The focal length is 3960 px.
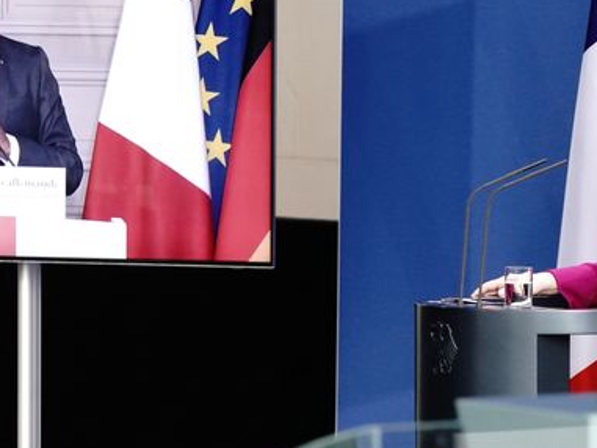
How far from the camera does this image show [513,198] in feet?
34.6

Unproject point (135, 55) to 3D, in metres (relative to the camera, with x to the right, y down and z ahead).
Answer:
(-0.38, -0.40, 9.28)

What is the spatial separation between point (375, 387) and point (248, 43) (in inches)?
89.1

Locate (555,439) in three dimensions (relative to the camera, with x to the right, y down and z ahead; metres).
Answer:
(0.22, 0.19, 3.40)

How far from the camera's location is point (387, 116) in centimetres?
1125

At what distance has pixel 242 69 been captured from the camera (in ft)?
30.5

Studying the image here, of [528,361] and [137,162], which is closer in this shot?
[528,361]

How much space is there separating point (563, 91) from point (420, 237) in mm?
928

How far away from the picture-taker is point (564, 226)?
930cm

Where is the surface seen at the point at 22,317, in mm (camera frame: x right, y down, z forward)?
(-661, 223, 9474)

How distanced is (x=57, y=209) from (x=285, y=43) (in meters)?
3.17

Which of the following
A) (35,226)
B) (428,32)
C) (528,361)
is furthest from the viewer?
(428,32)

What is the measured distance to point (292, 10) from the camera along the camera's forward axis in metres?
12.3

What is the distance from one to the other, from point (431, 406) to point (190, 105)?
2.10m

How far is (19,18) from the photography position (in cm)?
926

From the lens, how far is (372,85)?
11.3m

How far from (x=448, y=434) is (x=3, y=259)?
5808 millimetres

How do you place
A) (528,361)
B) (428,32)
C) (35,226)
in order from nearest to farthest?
(528,361), (35,226), (428,32)

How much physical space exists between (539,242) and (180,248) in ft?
4.74

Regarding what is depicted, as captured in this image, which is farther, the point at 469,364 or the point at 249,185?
the point at 249,185

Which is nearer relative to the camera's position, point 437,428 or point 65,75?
point 437,428

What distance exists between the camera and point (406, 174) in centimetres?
1116

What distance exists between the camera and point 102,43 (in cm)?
929
